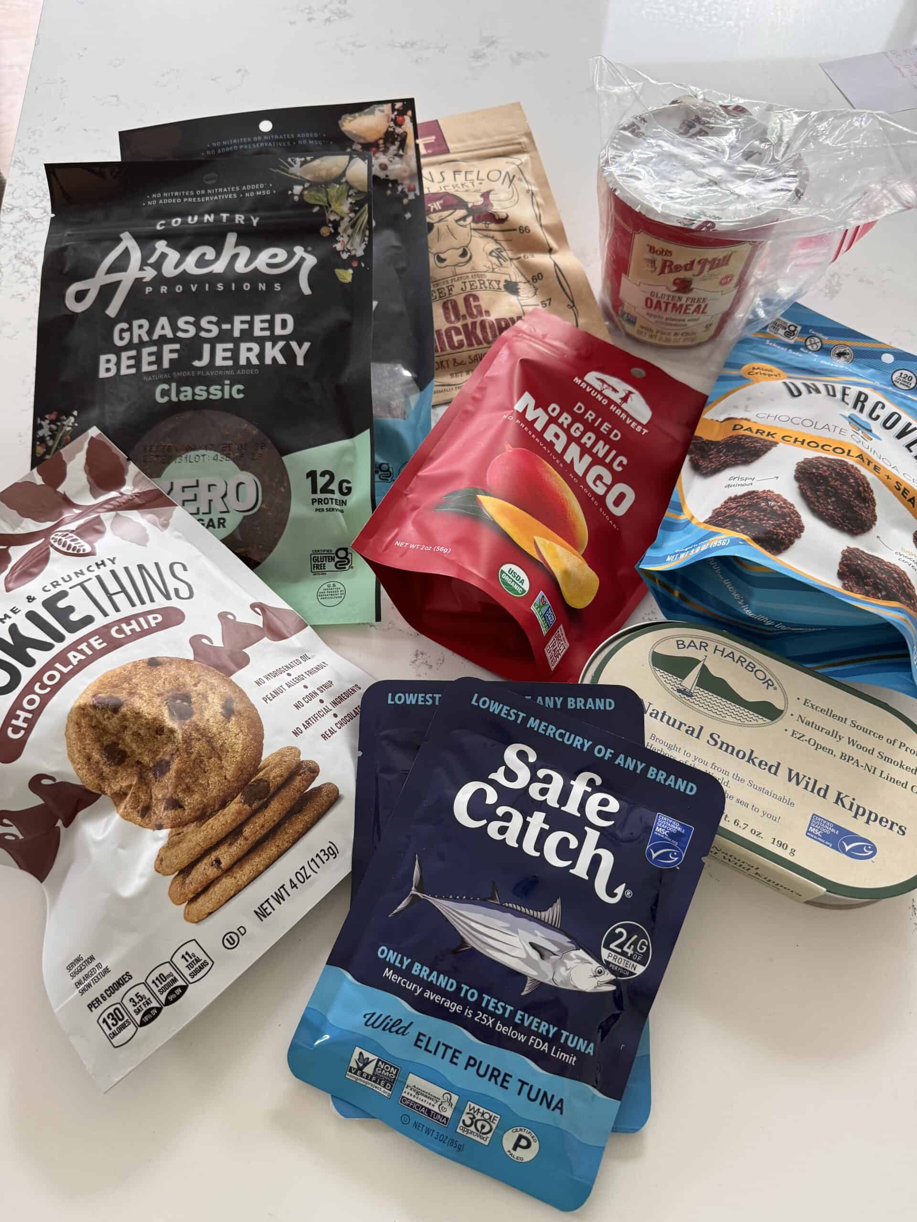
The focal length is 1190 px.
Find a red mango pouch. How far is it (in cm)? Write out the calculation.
Pixel: (533, 501)
Opposite edges: (449, 648), (621, 351)
Span in the image = sqrt((621 - 449)**2 + (648 - 351)**2) = 343 px
Physical span ~ 14.8 cm
Depth = focal length * physical span / span in the image = 1190 * 14.8 / 343 = 51.3 cm
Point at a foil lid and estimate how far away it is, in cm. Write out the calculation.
Pixel: (702, 166)
Opposite edges: (604, 149), (805, 184)
Span in the image = sqrt((805 - 604)**2 + (184 - 149)**2) = 204 px
Physical span ~ 8.5 cm
Depth = focal length * physical span / span in the image = 1190 * 8.5 / 204 = 49.6 cm
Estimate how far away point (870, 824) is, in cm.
44.4
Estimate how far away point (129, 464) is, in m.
0.502
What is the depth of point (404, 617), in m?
0.513
